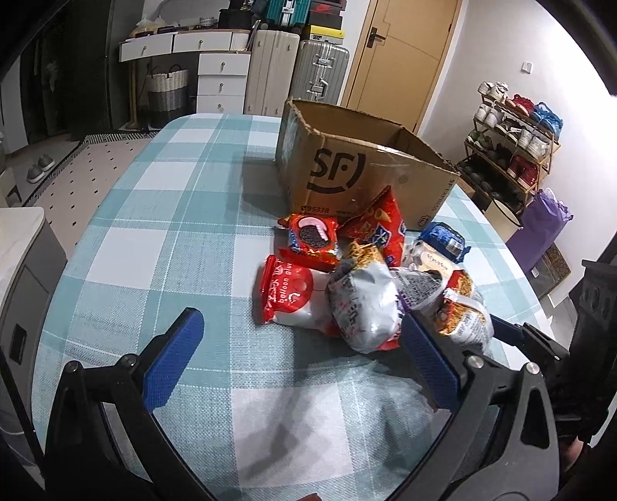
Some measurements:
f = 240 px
Seen from the camera, which is farther off, the point at 234,387 or the point at 457,79?
Answer:
The point at 457,79
The point at 251,174 is it farther from camera than the point at 302,287? Yes or no?
Answer:
Yes
Please compare the point at 203,111 and the point at 444,64 and say which is nearer to the camera.
Answer:
The point at 203,111
